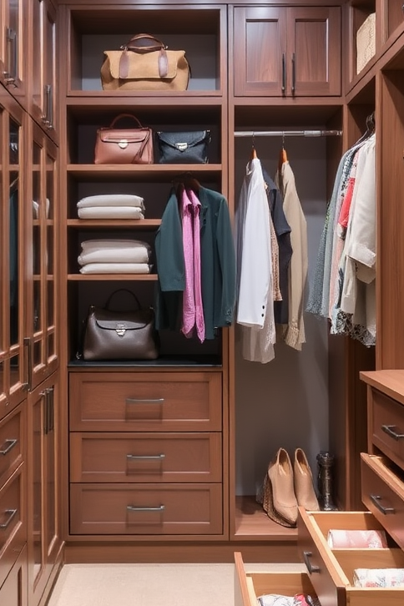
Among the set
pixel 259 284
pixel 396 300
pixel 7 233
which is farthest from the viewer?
pixel 259 284

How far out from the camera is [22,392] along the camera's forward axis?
224 centimetres

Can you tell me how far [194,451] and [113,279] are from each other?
86cm

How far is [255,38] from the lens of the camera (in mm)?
3214

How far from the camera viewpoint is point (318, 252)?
3209mm

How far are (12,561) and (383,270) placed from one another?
1.60m

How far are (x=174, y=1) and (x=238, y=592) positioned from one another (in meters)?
2.49

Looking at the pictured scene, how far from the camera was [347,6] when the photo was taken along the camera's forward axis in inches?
125

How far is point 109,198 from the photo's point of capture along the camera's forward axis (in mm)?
3121

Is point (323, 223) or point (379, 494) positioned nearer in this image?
point (379, 494)

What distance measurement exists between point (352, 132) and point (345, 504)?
5.57 feet

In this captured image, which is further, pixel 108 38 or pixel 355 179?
pixel 108 38

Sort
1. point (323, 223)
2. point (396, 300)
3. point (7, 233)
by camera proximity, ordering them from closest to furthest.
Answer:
point (7, 233) < point (396, 300) < point (323, 223)

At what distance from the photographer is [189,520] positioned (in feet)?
10.3

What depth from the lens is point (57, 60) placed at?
309 cm

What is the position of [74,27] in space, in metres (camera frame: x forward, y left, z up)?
(3.30, 0.61, 1.32)

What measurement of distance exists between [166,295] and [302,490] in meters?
1.12

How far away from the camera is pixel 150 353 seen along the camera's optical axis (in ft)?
10.4

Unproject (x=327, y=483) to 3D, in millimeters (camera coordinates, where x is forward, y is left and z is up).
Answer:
(3438, -608, -884)

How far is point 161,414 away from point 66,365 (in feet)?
1.59

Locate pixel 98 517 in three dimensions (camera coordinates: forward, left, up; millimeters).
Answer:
(3114, 471, -976)

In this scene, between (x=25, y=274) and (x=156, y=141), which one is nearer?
(x=25, y=274)

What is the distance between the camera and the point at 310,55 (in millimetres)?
3236
